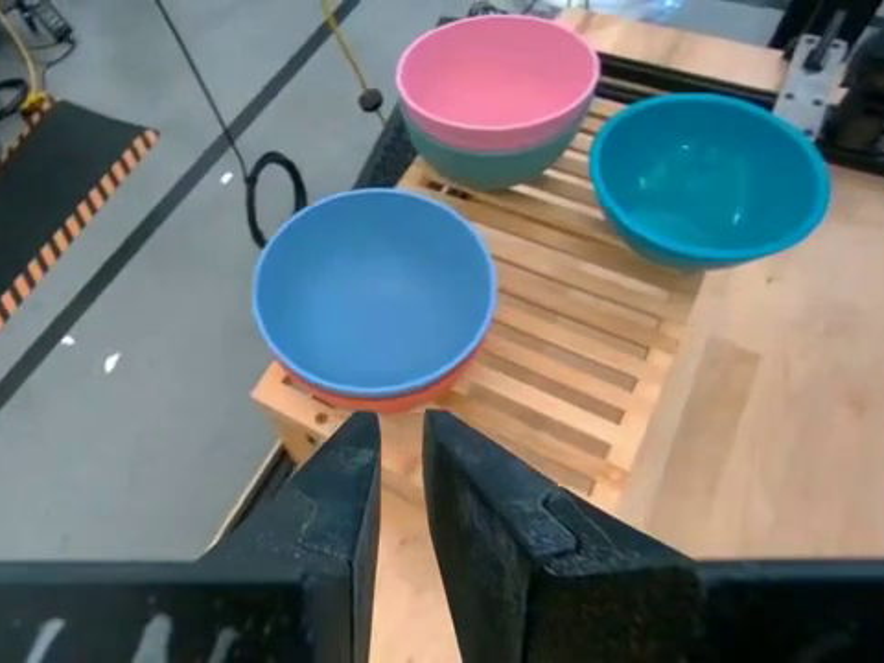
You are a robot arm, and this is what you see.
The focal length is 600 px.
Input: How far off are the gripper fingertips from the red bowl seen at 402,400? (Unit: millimeters) Number only.
Output: 247
